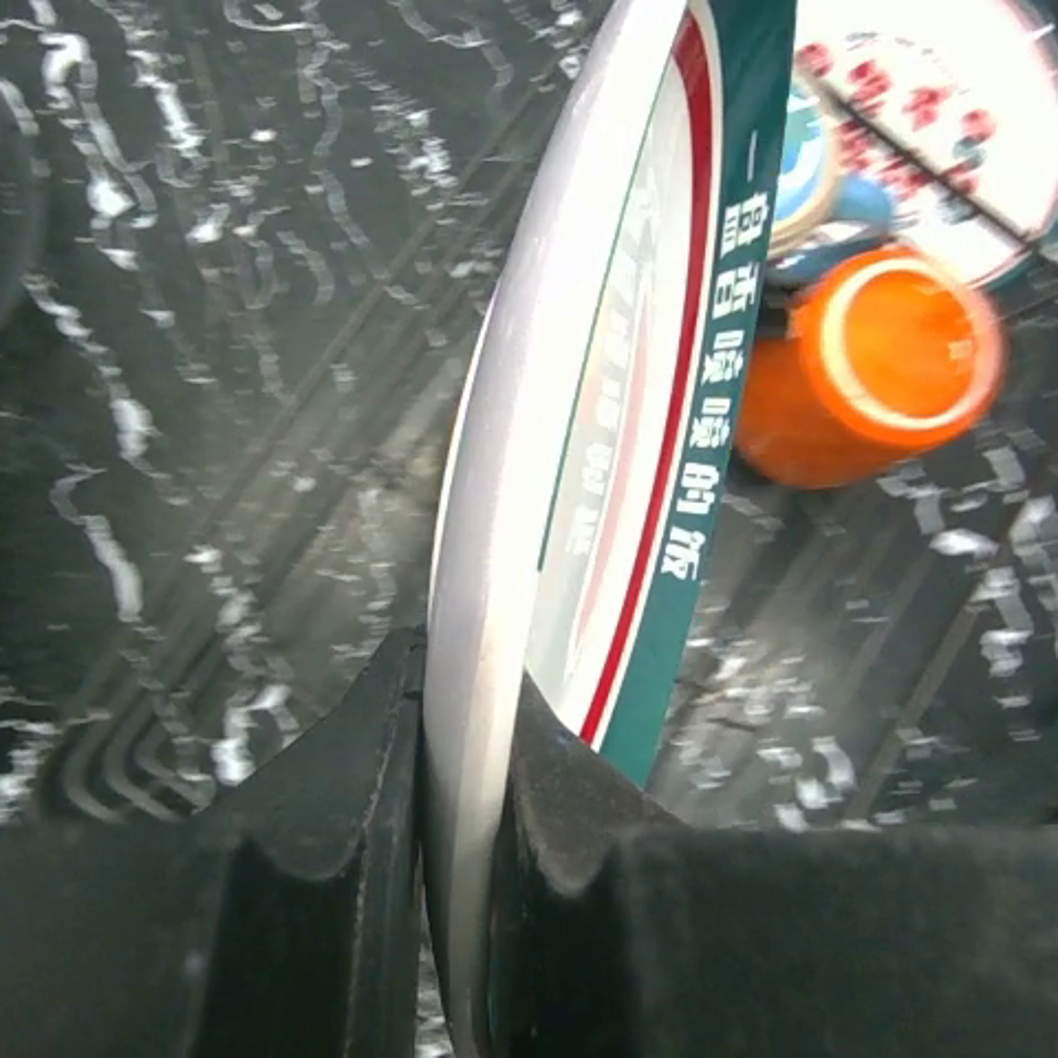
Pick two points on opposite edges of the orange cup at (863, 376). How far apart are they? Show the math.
Physical size ≈ 7.6 cm
Endpoints: (818, 285), (904, 457)
Size in pixels = √((904 - 818)² + (457 - 285)²) = 192 px
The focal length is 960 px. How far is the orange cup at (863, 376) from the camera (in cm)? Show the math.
Distance = focal length · physical size / size in pixels = 960 · 7.6 / 192 = 38.0 cm
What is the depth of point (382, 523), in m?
0.452
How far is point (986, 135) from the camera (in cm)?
50.6
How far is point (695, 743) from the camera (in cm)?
46.2
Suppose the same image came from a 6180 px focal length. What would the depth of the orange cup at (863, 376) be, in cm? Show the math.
Distance = focal length · physical size / size in pixels = 6180 · 7.6 / 192 = 244.6 cm
